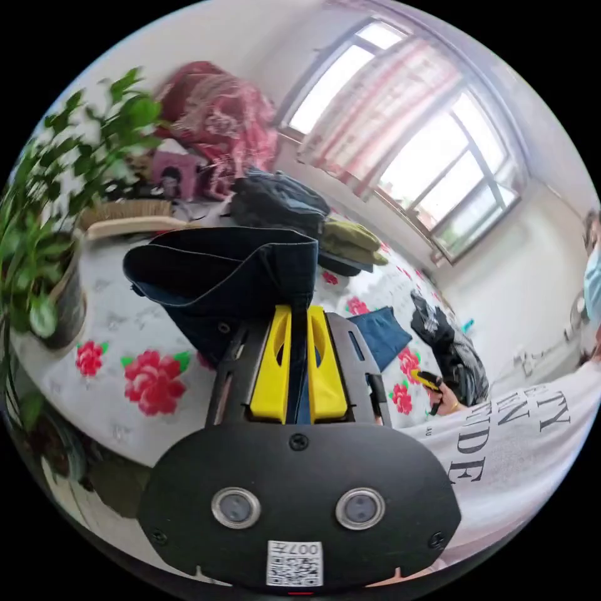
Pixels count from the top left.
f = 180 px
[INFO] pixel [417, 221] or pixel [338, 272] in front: Pixel [338, 272]
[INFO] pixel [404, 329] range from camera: 89.8 centimeters
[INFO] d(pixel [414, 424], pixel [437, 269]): 270.6 centimeters
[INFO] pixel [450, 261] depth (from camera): 207.0 centimeters
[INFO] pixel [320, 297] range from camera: 68.1 centimeters
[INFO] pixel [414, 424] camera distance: 52.0 centimeters
